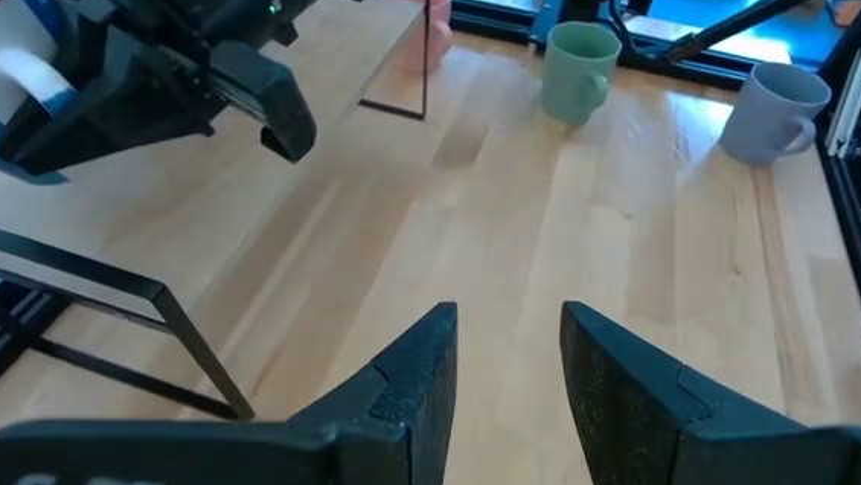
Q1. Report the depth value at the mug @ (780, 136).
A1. The depth is 57.5 cm.

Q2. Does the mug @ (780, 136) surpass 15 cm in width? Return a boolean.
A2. false

